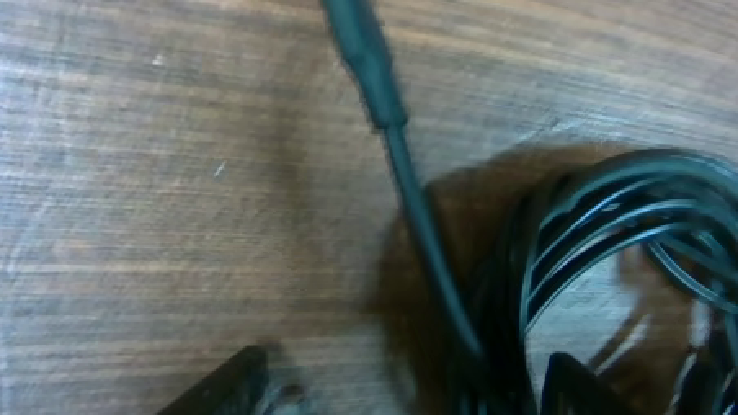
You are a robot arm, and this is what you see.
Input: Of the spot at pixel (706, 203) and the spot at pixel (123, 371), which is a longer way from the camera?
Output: spot at pixel (706, 203)
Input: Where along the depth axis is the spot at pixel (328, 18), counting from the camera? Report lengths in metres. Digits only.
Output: 0.099
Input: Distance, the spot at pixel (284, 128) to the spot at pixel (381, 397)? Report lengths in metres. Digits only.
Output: 0.058
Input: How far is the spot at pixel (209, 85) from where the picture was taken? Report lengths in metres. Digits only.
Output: 0.094
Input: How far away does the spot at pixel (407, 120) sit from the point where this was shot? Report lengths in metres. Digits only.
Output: 0.107
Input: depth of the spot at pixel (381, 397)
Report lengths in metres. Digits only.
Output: 0.111
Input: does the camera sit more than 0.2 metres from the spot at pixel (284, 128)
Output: nope
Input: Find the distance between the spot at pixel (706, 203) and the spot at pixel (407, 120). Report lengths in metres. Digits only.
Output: 0.072
